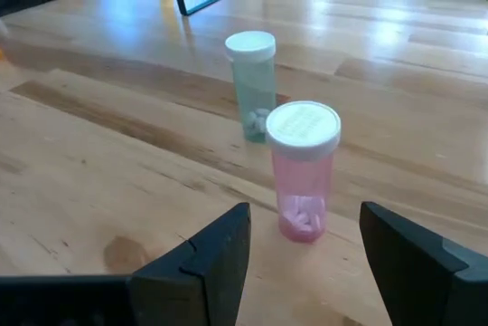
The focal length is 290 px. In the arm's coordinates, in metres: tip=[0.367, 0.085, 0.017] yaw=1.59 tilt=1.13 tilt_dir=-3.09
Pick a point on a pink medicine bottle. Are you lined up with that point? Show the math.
Pink medicine bottle: pixel (304, 122)
Going straight down, the gripper lands at: (310, 255)
Gap right in the picture ~ -0.002 m
Gap up in the picture ~ 0.019 m
Picture right, in the arm's axes = (cos(yaw), sin(yaw)) = (cos(1.59), sin(1.59)) = (-0.019, 1.000)
Picture up, in the arm's axes = (-sin(yaw), cos(yaw)) = (-1.000, -0.019)
Move = gap right * picture right + gap up * picture up = -0.002 * (-0.019, 1.000) + 0.019 * (-1.000, -0.019) = (-0.019, -0.002) m
Target = tip + move = (0.367, 0.085) + (-0.019, -0.002) = (0.348, 0.083) m
Distance to move = sqrt((-0.019)**2 + (-0.002)**2) = 0.019 m
Lined up (within 0.02 m)? 0.019 < 0.02, so yes
